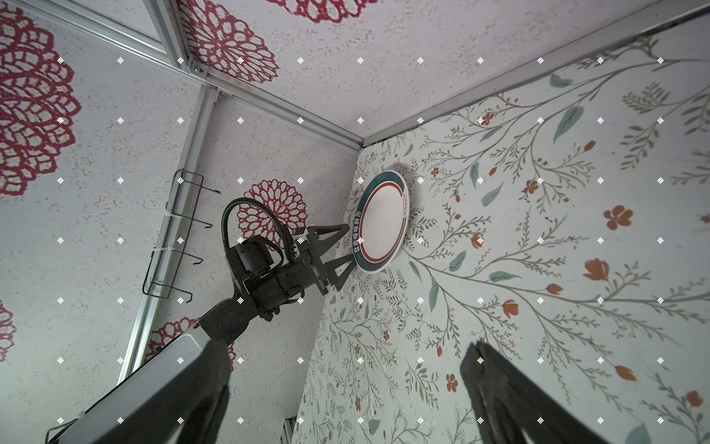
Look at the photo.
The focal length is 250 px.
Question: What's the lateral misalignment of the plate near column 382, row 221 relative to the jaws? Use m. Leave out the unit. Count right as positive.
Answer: 0.060

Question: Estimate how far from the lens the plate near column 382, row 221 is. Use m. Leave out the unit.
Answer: 0.464

